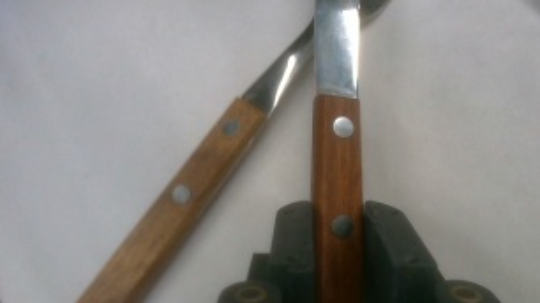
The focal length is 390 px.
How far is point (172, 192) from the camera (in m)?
0.124
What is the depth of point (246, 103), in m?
0.128
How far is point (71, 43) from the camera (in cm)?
16.0
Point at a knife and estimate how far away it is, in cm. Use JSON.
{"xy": [337, 171], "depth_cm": 9.4}
